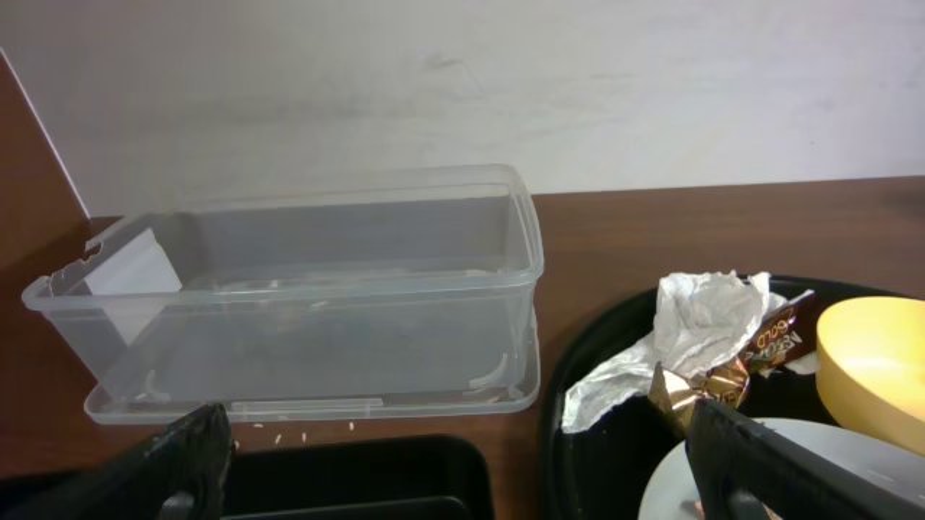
> Report fingertip-to-black tray at <599, 462> range.
around 8.1 inches
